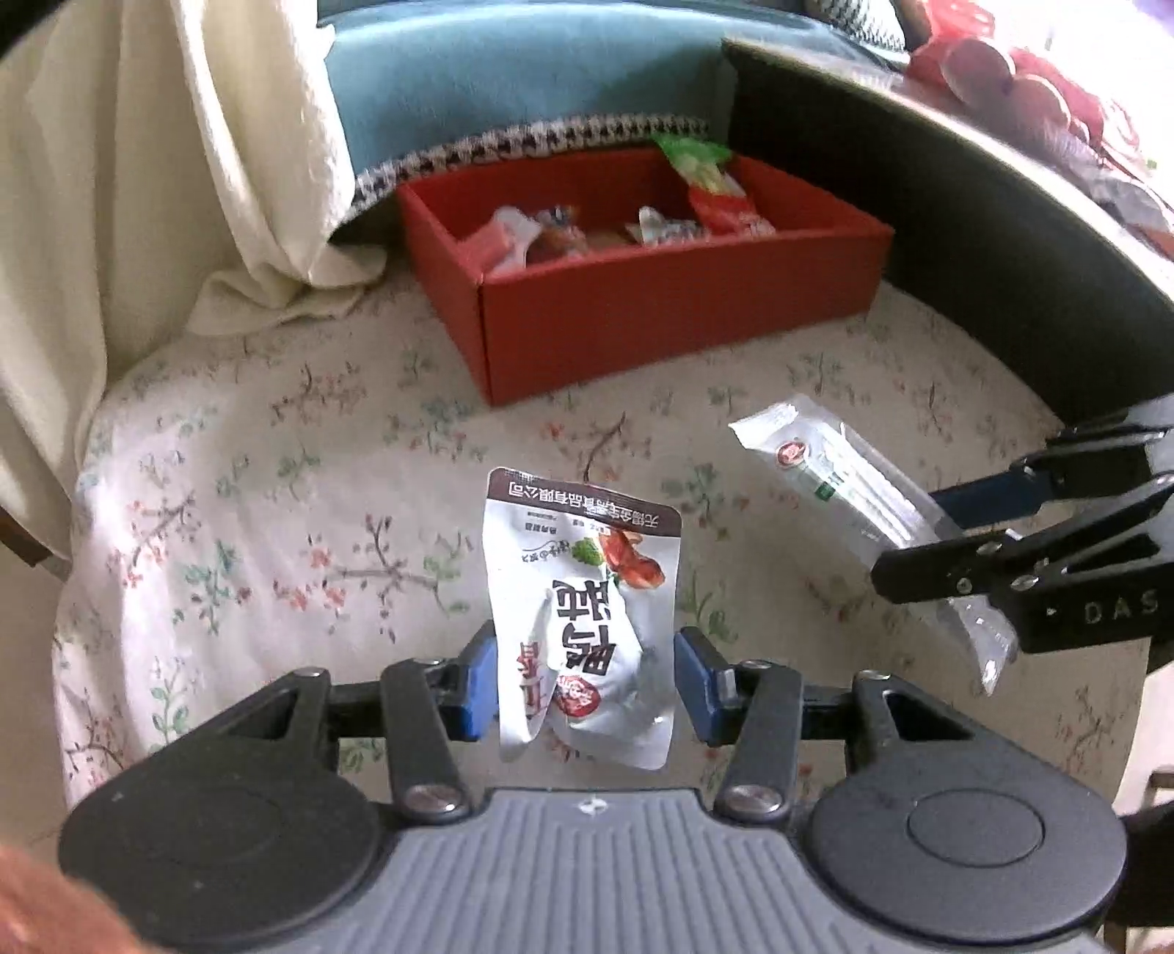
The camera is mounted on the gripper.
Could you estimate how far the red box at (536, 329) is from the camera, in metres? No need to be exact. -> About 0.24 m.
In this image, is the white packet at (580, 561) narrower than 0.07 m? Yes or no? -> yes
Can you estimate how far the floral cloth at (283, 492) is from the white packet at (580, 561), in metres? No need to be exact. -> approx 0.16 m
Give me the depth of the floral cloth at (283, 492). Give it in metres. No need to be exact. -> Roughly 0.23 m.
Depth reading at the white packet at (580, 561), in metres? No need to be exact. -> Roughly 0.16 m from the viewpoint.
